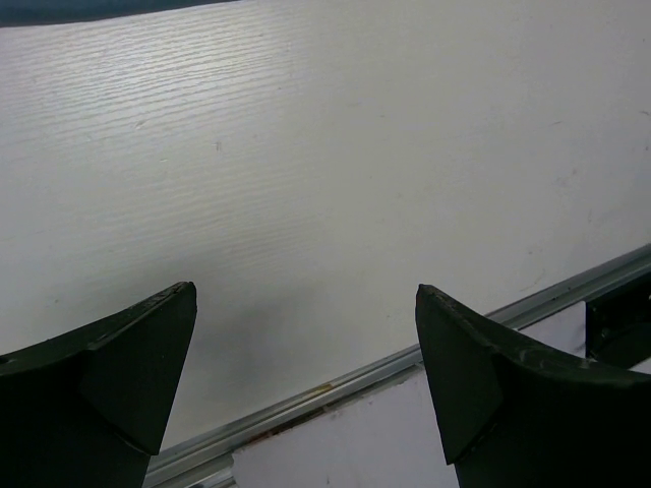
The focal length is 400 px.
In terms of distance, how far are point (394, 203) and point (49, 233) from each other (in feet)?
0.79

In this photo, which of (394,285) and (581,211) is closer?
(394,285)

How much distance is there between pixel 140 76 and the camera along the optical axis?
244 mm

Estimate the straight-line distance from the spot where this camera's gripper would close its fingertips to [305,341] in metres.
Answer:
0.18

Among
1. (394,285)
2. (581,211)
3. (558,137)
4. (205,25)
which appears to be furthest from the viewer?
(581,211)

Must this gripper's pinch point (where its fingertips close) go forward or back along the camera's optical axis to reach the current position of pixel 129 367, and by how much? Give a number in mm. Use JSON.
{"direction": "back", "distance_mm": 50}

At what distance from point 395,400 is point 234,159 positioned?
24.7 cm

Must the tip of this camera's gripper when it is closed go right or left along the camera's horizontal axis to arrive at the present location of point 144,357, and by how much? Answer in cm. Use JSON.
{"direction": "left", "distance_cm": 4.2}

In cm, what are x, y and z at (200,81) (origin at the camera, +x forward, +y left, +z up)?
(25.6, 7.5, 10.7)

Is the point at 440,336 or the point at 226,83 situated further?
the point at 226,83

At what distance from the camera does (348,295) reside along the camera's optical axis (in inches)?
12.75

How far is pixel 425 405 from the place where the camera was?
0.37 m

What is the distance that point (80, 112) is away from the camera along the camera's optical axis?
23.7 cm

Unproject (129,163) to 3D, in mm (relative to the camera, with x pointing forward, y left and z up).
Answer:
(252, 119, 54)

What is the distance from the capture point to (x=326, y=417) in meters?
0.33

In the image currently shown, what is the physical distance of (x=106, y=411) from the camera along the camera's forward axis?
0.09m

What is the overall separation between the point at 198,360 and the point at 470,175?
0.27 metres

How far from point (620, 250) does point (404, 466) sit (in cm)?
32.2

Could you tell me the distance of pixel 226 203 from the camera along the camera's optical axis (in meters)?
0.28

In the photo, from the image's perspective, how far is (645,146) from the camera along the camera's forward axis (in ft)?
1.33

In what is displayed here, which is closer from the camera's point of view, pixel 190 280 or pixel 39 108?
pixel 39 108

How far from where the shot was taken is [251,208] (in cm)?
28.4

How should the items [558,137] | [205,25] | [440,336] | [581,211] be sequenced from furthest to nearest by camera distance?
1. [581,211]
2. [558,137]
3. [205,25]
4. [440,336]

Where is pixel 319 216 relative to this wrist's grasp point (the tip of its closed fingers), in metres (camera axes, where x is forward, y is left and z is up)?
(0.153, -0.007, 0.041)

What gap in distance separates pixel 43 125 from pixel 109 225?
2.66 inches

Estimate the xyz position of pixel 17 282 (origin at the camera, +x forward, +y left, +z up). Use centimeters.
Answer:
(24.4, 18.5, -2.1)

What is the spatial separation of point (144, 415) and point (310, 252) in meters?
0.21
